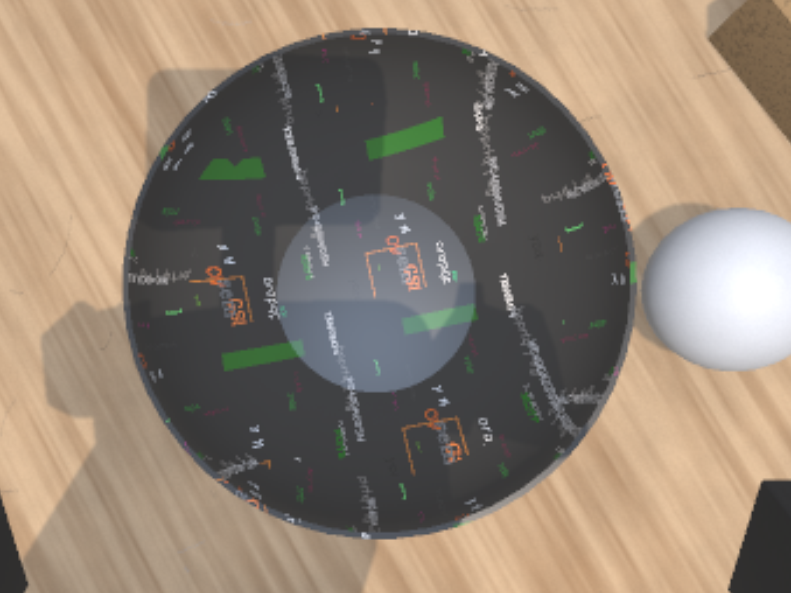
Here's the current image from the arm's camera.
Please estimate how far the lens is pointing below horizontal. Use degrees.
84
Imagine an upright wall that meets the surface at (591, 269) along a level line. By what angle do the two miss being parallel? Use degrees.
31
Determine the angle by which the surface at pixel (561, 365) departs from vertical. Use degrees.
39
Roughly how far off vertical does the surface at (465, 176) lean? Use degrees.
54
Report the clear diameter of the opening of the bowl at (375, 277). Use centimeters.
16.2
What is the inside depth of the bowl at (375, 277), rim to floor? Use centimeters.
4.9
